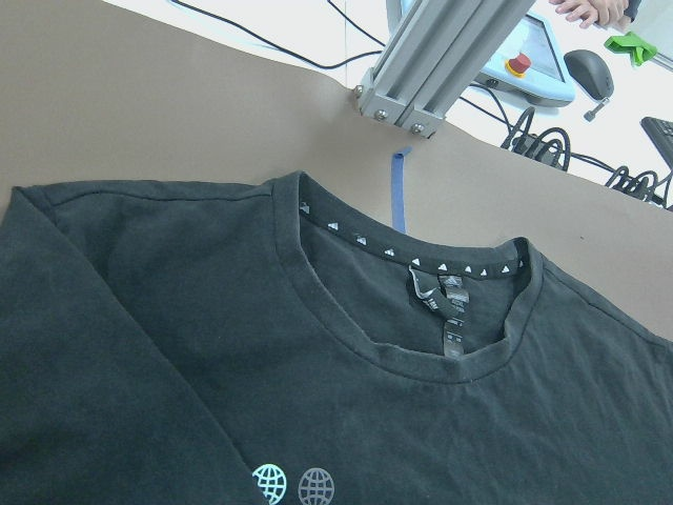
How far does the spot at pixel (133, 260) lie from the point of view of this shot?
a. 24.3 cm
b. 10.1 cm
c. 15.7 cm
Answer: a. 24.3 cm
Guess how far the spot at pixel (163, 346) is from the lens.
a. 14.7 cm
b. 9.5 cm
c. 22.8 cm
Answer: c. 22.8 cm
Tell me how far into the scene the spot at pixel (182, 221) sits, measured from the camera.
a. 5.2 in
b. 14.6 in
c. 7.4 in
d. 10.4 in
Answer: d. 10.4 in
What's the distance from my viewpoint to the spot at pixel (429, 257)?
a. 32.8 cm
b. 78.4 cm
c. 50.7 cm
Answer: a. 32.8 cm
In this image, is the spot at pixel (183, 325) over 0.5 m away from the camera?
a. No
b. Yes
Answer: a. No
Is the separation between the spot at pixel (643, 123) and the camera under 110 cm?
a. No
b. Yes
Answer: b. Yes
